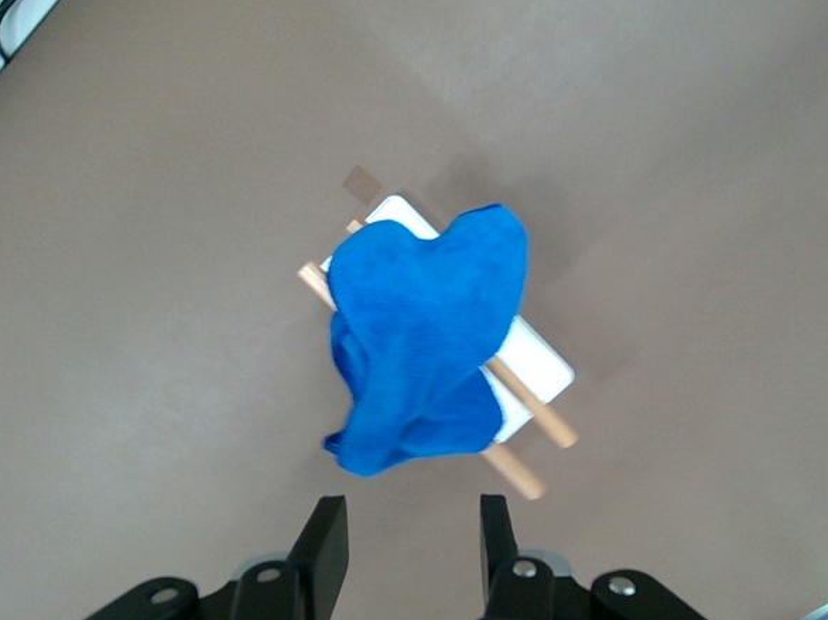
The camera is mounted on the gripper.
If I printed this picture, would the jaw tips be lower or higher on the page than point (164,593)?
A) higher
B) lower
A
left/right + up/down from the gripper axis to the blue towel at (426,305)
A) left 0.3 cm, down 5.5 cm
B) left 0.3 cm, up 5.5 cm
B
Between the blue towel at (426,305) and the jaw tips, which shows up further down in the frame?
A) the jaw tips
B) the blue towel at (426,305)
A
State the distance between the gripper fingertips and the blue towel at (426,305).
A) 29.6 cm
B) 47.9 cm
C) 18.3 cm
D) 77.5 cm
C
